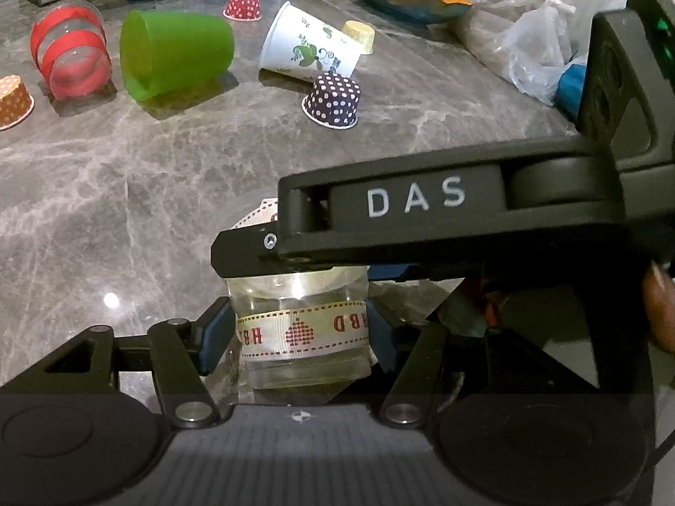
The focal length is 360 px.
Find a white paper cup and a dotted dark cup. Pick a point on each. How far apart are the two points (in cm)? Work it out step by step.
White paper cup: pixel (308, 46), depth ≈ 27.1 cm
Dotted dark cup: pixel (332, 99), depth ≈ 26.6 cm
Difference in the image plane ≈ 5.4 cm
Depth difference = 27.1 - 26.6 = 0.5 cm
Total distance = √(difference in the image plane² + depth difference²) = √(5.4² + 0.5²) = 5.4 cm
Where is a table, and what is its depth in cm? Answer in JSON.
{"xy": [58, 191], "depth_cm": 18.9}
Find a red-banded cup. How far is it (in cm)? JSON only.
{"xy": [70, 51], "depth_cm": 20.1}
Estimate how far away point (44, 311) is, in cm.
14.6
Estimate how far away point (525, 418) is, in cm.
5.0
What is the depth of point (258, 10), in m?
0.381
